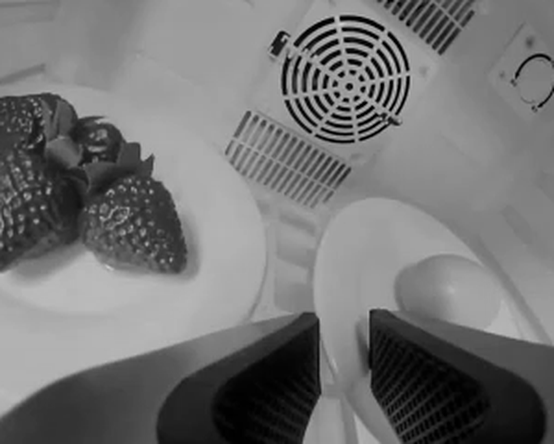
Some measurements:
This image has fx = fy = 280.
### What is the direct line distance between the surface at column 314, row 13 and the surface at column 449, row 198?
approx 17.6 centimeters

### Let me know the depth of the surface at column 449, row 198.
It's 20.2 centimeters away.

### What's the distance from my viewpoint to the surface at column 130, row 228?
Roughly 8.3 centimeters.

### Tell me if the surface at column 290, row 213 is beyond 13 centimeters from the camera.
Yep.

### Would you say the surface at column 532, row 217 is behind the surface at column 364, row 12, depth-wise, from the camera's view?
Yep.

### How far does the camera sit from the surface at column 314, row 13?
It's about 12.4 centimeters away.

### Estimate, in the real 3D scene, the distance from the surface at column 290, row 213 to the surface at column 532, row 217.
Straight line: 19.3 centimeters.

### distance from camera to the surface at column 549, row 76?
It's 12.3 centimeters away.

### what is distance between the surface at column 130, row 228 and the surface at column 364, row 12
Straight line: 14.9 centimeters.

